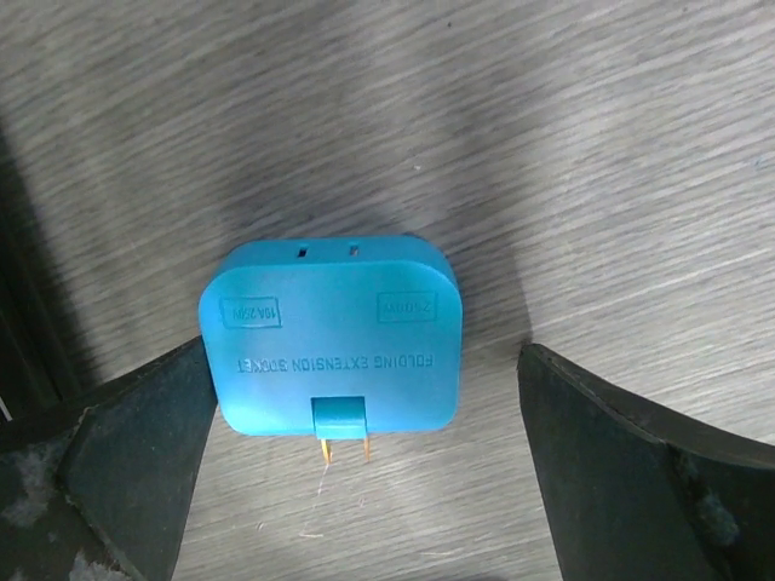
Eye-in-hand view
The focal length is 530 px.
- How far is the blue plug at <331, 311> from me, looking through this camera?
- About 12.7 cm
- I'm about to grab the blue plug at <331, 311>. How wide is it?
- About 6.3 cm
